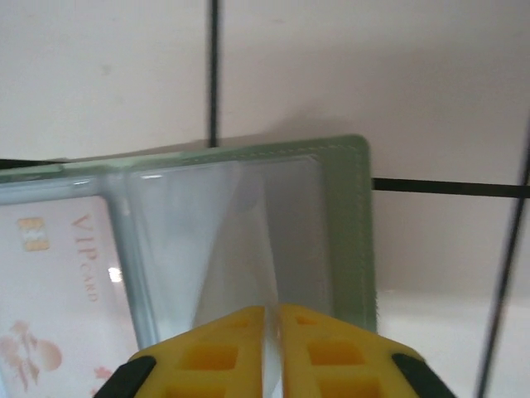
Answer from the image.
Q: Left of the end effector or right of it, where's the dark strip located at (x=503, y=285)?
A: Right
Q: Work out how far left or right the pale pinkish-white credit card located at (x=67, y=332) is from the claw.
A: 7.3 centimeters to the left
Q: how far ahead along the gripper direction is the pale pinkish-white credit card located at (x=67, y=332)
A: 1.6 centimeters
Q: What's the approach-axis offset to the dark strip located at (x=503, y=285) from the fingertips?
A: 1.8 centimeters
